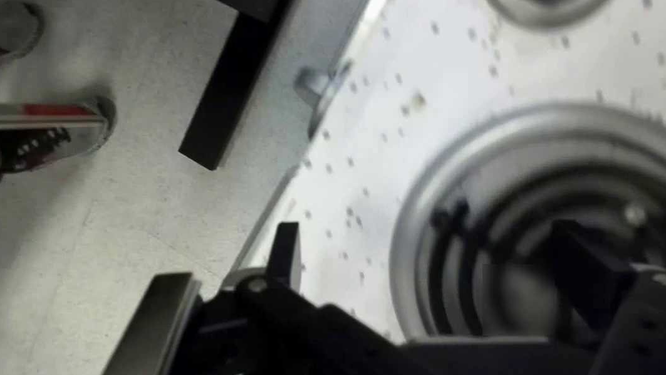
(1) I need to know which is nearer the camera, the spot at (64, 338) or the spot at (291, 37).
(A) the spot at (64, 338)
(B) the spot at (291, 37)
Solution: (B)
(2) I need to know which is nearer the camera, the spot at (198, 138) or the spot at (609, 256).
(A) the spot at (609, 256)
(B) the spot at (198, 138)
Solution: (A)
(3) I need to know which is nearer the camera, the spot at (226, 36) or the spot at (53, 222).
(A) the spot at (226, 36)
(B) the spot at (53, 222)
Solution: (A)
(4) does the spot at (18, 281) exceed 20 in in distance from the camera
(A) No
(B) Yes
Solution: (B)
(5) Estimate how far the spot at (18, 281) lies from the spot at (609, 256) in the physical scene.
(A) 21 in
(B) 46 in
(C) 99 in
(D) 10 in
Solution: (B)
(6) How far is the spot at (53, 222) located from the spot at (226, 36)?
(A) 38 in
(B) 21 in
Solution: (B)
